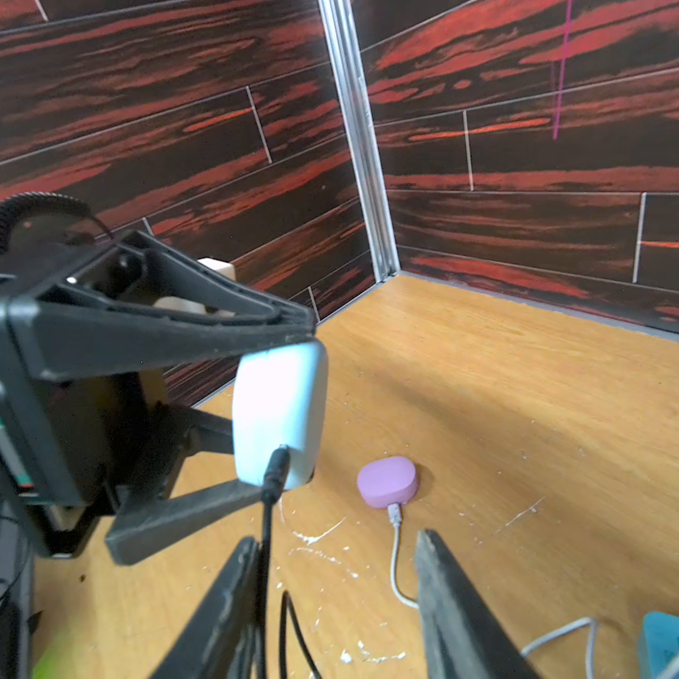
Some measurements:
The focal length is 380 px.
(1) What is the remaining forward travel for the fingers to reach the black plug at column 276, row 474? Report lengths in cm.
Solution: I'd say 2.3cm.
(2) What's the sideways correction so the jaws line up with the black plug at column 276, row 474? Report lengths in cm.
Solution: Around 1.7cm to the left.
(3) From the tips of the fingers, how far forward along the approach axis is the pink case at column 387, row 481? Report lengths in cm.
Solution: Around 21.2cm forward.
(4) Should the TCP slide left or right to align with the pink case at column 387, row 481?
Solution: For the pink case at column 387, row 481, it's right.
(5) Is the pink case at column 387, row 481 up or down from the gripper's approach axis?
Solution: It's down.
